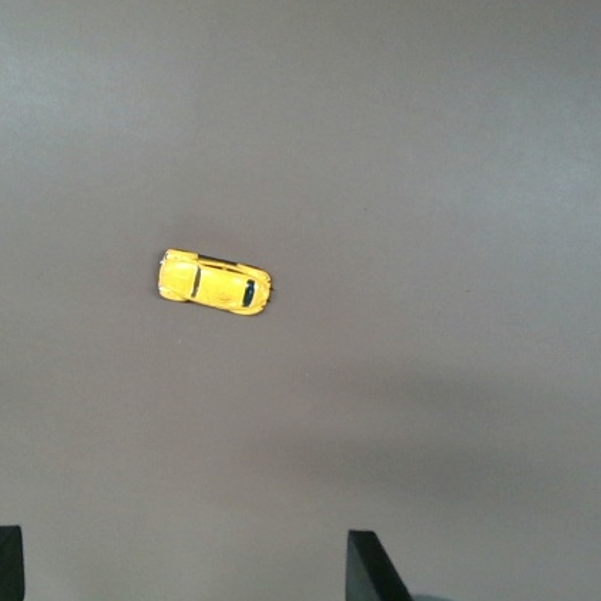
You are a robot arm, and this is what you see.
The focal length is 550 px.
Estimate the camera's range to the car. Use a full sentence. Answer: The camera is separated from the car by 506 mm.
What is the true length of the car, not its size in pixels? Use a full sentence. Answer: Taking its longest dimension, the car measures about 107 mm.
I'm wondering whether the car is less wide than 100 mm. Answer yes or no. Answer: Yes
